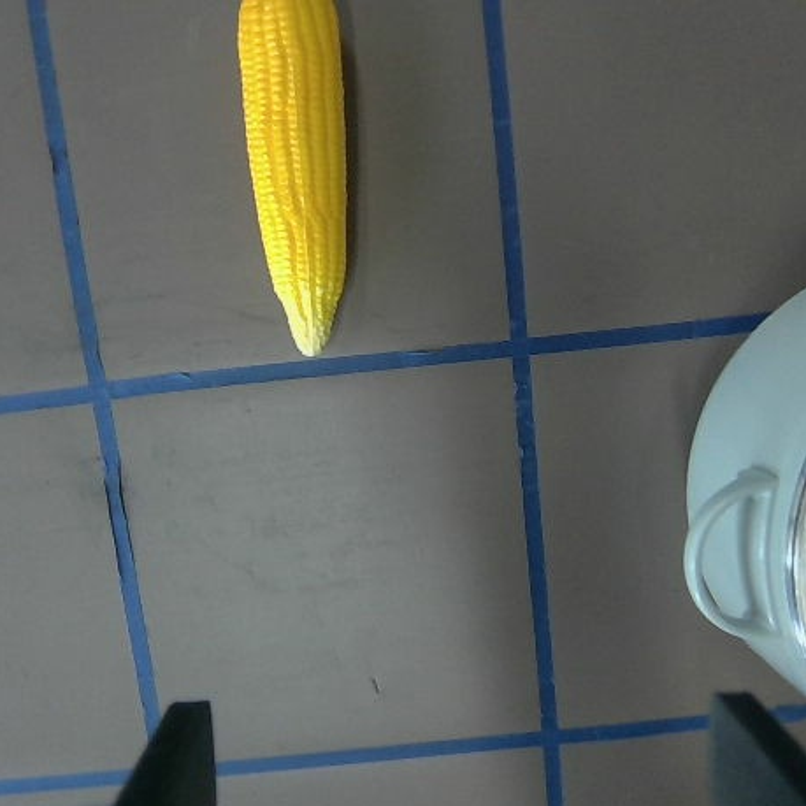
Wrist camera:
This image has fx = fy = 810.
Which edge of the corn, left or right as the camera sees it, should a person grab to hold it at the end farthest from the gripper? Left
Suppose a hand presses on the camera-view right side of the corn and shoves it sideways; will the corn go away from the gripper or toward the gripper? Away from the gripper
